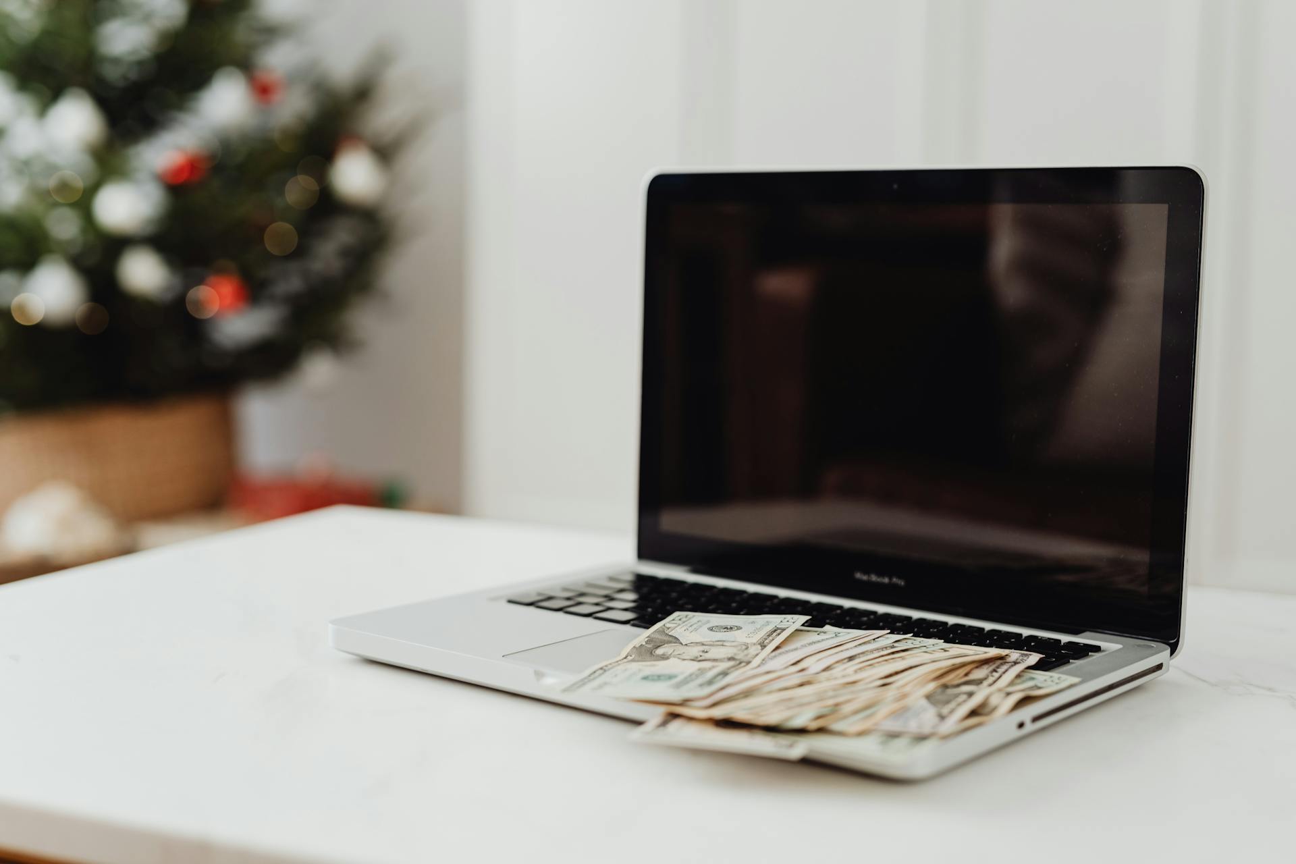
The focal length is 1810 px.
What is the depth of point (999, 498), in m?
0.87
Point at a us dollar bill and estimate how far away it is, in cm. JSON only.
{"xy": [687, 655], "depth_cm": 76.6}
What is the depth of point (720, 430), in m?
0.96
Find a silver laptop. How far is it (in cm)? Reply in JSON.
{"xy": [887, 433], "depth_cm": 91.2}
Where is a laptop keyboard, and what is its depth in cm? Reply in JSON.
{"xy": [714, 599], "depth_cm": 89.0}
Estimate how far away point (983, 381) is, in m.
0.88
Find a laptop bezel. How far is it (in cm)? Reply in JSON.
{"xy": [933, 590], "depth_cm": 89.0}
